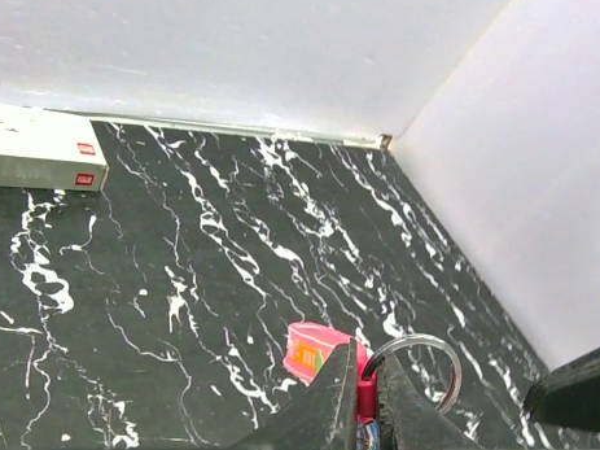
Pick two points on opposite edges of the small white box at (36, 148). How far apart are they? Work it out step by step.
Actual span ≈ 6.1 cm
Edges: (35, 186), (39, 109)
Span in the image = sqrt((39 - 35)^2 + (186 - 109)^2) = 77 px
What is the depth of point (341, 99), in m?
0.698
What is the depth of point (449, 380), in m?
0.545
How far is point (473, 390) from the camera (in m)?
0.560
